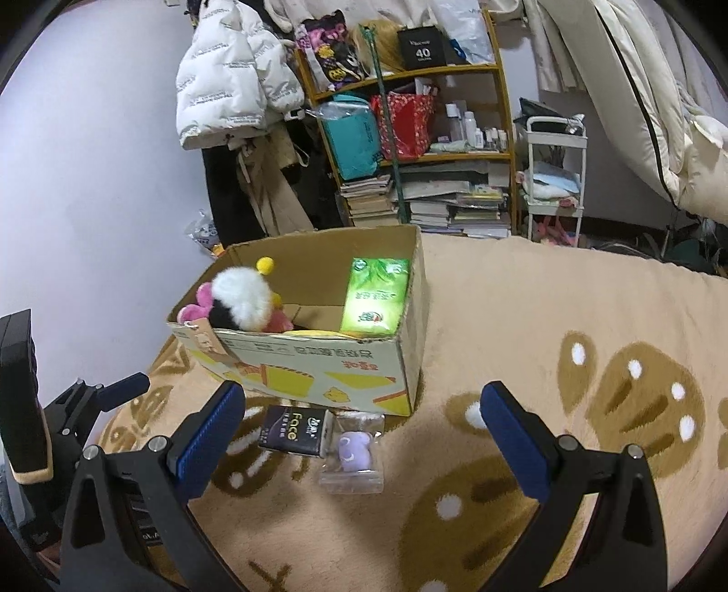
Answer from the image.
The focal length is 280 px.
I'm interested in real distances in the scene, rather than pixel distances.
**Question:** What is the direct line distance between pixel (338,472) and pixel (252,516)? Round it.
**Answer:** My estimate is 10 cm.

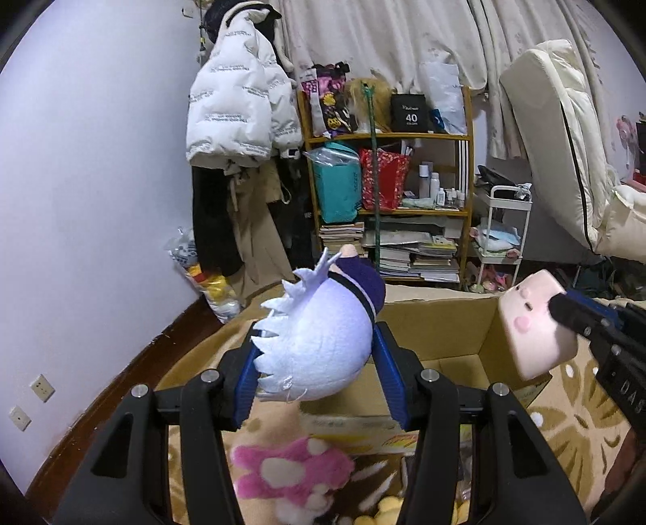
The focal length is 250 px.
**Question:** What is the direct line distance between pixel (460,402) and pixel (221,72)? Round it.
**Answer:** My estimate is 93 cm.

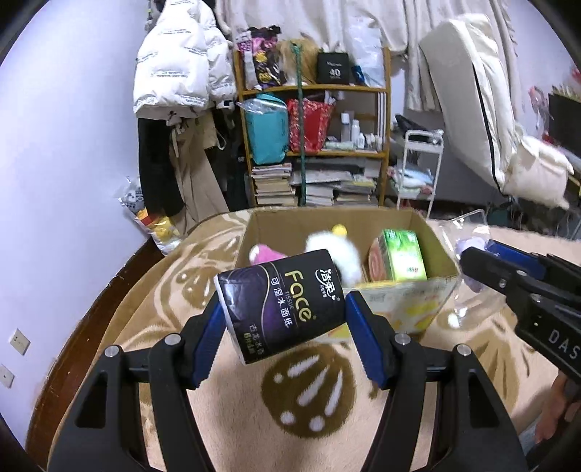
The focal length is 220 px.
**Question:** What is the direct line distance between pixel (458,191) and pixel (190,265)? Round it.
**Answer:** My estimate is 165 cm.

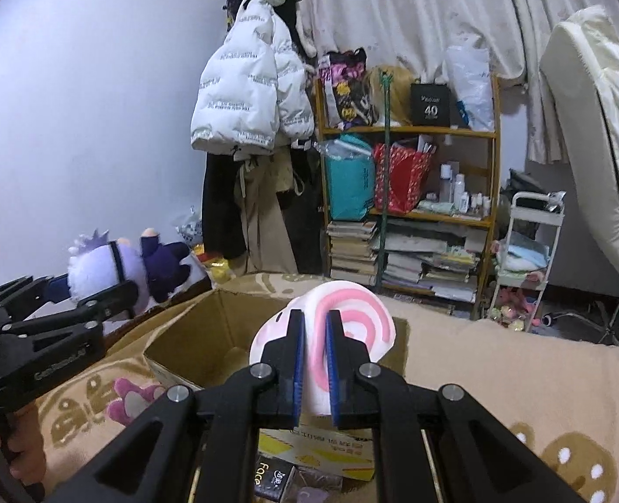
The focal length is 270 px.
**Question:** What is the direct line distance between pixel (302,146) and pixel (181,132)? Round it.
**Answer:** My estimate is 61 cm.

